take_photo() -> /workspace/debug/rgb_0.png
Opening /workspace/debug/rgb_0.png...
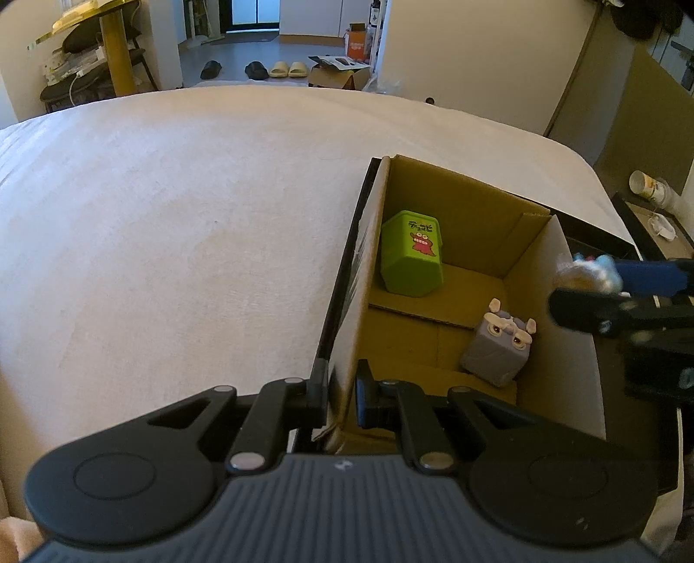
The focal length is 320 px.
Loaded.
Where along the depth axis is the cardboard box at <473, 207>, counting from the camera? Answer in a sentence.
The distance from the camera to the cardboard box at <473, 207> is 240 mm.

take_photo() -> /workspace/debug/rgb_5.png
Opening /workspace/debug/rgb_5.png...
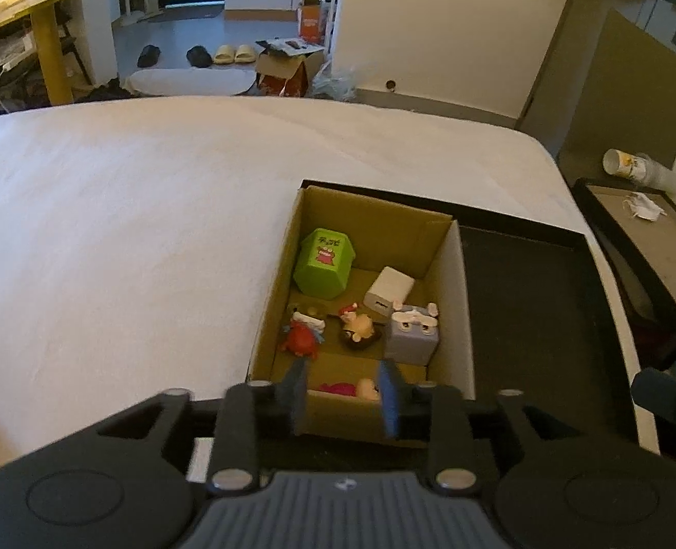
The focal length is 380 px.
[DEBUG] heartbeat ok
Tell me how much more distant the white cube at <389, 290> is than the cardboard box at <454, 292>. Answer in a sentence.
The depth of the white cube at <389, 290> exceeds that of the cardboard box at <454, 292> by 56 mm.

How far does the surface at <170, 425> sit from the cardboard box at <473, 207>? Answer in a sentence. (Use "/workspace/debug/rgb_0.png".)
The cardboard box at <473, 207> and the surface at <170, 425> sit about 246 mm from each other.

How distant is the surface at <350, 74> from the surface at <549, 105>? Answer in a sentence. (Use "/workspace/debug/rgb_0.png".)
A string stretched from the surface at <549, 105> to the surface at <350, 74> would measure 979 mm.

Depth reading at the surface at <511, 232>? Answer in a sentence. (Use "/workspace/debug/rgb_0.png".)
The distance between the lens and the surface at <511, 232> is 246 mm.

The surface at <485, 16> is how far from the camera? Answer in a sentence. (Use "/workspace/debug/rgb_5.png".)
The surface at <485, 16> has a depth from the camera of 1193 mm.

